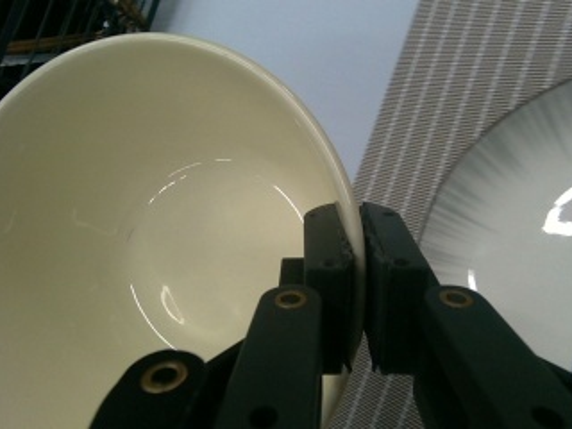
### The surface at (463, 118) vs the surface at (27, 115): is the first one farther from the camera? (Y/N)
Y

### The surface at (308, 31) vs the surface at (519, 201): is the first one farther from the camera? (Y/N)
Y

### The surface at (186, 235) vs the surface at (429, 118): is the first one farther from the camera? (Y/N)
N

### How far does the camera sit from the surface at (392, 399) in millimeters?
The surface at (392, 399) appears at a camera distance of 195 millimeters.

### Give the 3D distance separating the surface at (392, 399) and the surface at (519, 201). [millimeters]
The distance from the surface at (392, 399) to the surface at (519, 201) is 117 millimeters.

